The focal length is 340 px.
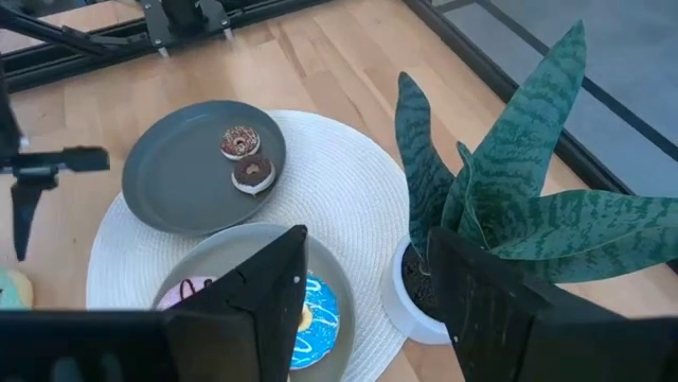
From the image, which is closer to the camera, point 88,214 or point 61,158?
point 61,158

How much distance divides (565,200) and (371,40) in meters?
0.440

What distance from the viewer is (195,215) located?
0.388 metres

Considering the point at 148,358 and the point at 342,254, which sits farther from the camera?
the point at 342,254

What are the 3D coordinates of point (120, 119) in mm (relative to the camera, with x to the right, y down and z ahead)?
(-305, -99, 473)

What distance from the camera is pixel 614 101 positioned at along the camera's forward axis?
5.167 ft

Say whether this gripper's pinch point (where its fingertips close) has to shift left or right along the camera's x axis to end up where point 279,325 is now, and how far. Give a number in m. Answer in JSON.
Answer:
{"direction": "left", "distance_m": 0.023}

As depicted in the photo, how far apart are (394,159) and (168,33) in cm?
40.5

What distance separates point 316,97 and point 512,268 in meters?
0.439

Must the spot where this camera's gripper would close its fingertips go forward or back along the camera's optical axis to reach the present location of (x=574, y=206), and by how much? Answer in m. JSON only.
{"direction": "forward", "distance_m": 0.067}

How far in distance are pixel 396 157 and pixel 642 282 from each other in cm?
27.8

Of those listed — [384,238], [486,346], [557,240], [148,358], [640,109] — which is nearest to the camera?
[148,358]

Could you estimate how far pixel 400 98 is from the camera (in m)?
0.187

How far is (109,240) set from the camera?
37.7 cm

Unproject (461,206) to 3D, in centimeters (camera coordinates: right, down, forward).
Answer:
(7.9, 1.0, 22.3)

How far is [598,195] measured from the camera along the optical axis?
167 millimetres

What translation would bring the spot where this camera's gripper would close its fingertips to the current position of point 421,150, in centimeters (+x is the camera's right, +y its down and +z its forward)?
(3.8, -4.3, 9.9)

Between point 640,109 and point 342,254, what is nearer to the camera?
point 342,254

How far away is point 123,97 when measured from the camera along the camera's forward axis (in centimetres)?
49.6

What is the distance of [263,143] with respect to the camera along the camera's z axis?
1.421 ft

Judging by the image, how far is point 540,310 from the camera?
0.197 ft

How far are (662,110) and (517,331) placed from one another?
2087 millimetres

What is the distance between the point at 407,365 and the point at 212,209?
0.260m

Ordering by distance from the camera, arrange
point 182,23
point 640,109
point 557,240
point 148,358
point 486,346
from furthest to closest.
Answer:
point 640,109 → point 182,23 → point 557,240 → point 486,346 → point 148,358

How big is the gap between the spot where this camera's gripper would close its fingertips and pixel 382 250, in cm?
25.6

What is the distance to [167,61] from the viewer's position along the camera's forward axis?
0.534m

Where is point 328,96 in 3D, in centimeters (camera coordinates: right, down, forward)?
(-1.6, -13.3, 48.5)
